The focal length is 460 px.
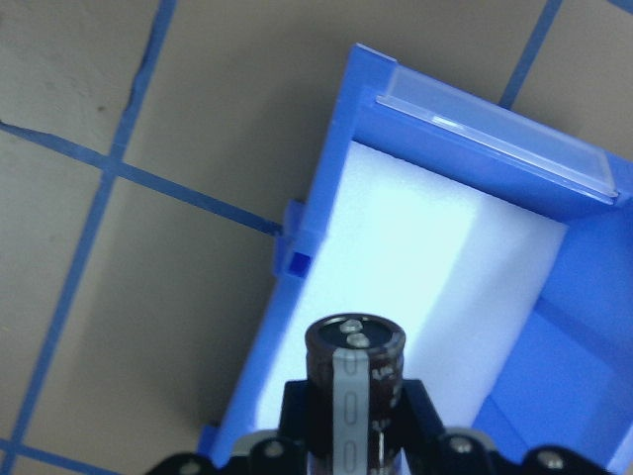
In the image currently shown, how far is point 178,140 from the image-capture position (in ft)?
1.089

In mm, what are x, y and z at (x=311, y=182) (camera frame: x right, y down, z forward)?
(-6, -42, 349)

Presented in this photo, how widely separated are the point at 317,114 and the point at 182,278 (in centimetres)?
16.2

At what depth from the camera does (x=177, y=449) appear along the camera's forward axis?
39.2cm

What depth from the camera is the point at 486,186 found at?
343mm

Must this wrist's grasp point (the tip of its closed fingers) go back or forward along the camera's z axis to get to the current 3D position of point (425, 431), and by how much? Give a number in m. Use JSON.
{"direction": "back", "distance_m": 0.039}

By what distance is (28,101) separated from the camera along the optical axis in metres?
0.316

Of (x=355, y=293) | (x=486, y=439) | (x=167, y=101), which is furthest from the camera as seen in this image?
(x=355, y=293)

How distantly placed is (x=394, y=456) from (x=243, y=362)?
252 millimetres

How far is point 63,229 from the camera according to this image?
0.339 metres

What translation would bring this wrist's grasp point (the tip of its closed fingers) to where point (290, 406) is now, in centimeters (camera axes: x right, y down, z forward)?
(-2.0, -0.7, -2.2)

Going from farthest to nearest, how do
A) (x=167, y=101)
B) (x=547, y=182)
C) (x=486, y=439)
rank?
(x=167, y=101) → (x=547, y=182) → (x=486, y=439)

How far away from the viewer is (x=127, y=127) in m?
0.327

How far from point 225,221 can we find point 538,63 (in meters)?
0.264

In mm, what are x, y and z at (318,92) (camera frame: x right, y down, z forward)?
(0, -105, 334)

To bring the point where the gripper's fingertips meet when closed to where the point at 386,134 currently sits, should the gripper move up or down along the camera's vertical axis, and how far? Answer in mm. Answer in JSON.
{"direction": "up", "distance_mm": 127}

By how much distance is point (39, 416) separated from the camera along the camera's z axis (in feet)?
1.218

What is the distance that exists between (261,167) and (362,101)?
10.6cm

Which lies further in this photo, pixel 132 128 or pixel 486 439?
pixel 132 128

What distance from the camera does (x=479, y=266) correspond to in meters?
0.364

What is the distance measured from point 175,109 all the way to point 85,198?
93mm

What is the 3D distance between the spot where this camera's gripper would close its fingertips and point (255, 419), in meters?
0.240

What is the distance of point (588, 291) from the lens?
0.327 metres

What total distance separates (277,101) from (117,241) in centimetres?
15.9

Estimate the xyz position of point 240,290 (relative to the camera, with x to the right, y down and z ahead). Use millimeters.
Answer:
(-61, 42, 363)

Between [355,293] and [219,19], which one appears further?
[355,293]

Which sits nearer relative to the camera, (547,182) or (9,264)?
(547,182)
